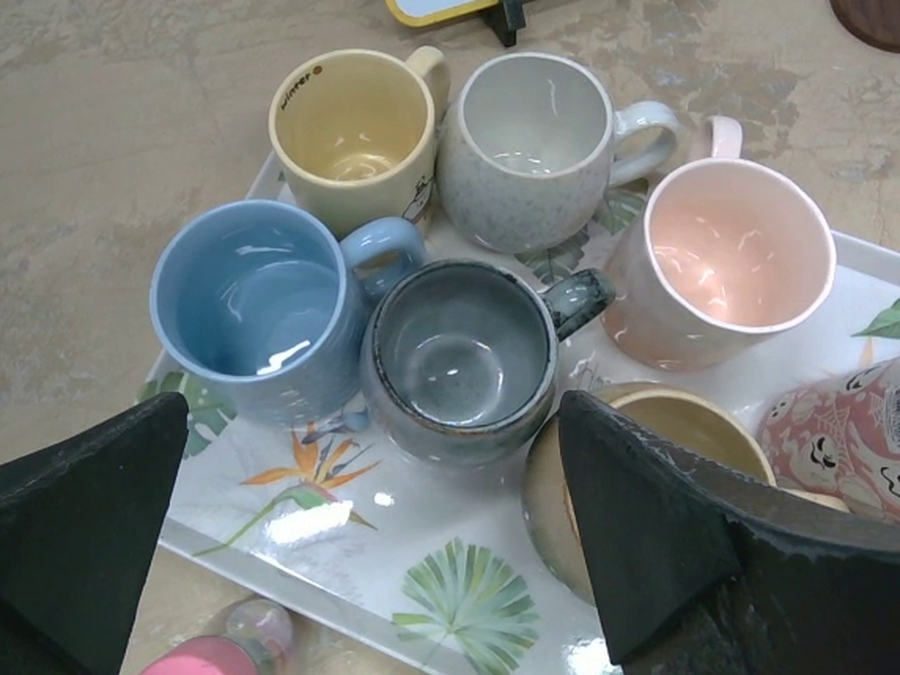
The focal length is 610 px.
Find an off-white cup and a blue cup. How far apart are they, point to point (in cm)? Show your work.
Off-white cup: pixel (356, 114), depth ≈ 33.6 cm
Blue cup: pixel (258, 302), depth ≈ 35.1 cm
Offset across the image ≈ 11.8 cm
Depth offset = 35.1 - 33.6 = 1.5 cm
Straight-line distance = √(offset across the image² + depth offset²) = √(11.8² + 1.5²) = 11.9 cm
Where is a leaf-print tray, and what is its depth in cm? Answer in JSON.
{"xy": [398, 551], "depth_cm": 32.0}
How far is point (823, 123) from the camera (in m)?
0.407
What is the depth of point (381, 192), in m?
0.293
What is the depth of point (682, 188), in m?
0.301
